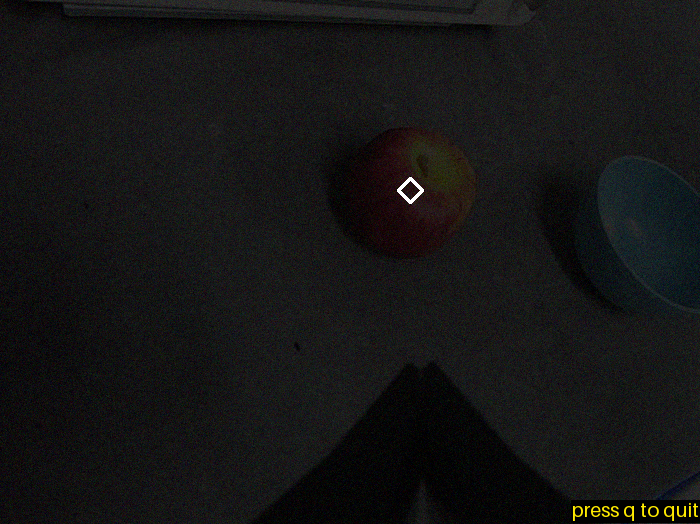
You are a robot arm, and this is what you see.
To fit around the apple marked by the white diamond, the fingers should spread 0.078 meters.
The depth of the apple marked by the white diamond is 0.327 meters.
